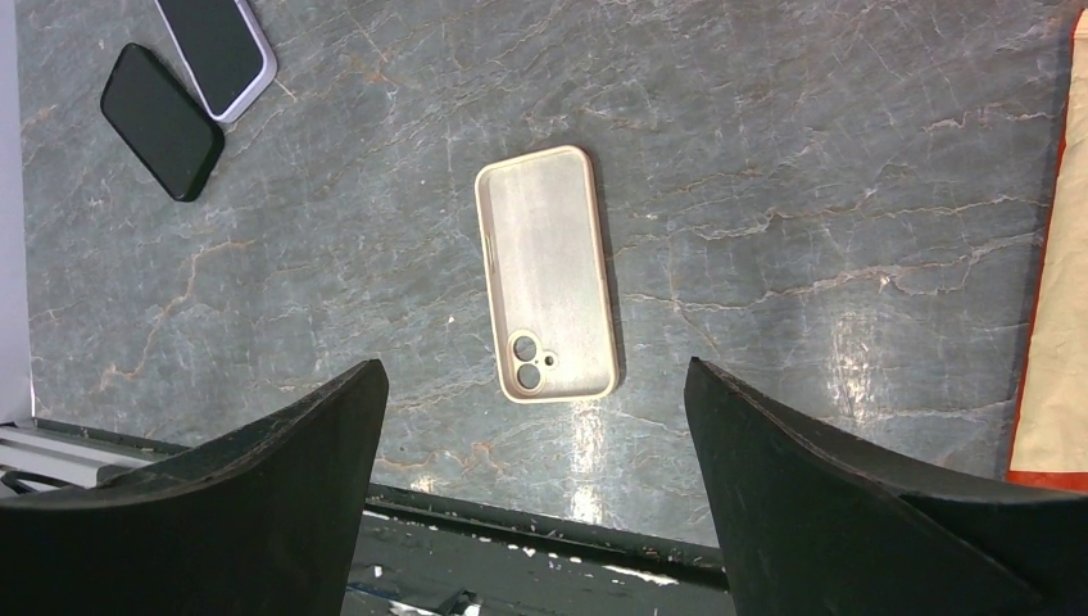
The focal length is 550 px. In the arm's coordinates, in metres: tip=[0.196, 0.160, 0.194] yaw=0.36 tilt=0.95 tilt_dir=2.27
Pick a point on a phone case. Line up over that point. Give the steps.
Phone case: pixel (534, 189)
Spot straight below the gripper: (672, 335)
Gap right in the image ≈ -0.084 m
Gap up in the image ≈ 0.090 m
Image right, in the arm's axes = (cos(yaw), sin(yaw)) = (cos(0.36), sin(0.36)) = (0.936, 0.352)
Image up, in the arm's axes = (-sin(yaw), cos(yaw)) = (-0.352, 0.936)
Move = gap right × image right + gap up × image up = -0.084 × (0.936, 0.352) + 0.090 × (-0.352, 0.936) = (-0.110, 0.055) m
Goal = tip + move = (0.196, 0.160) + (-0.110, 0.055) = (0.086, 0.215) m
Distance to move = √((-0.110)² + 0.055²) = 0.123 m
Lined up before moving (within 0.02 m)? 0.123 ≥ 0.02, so no
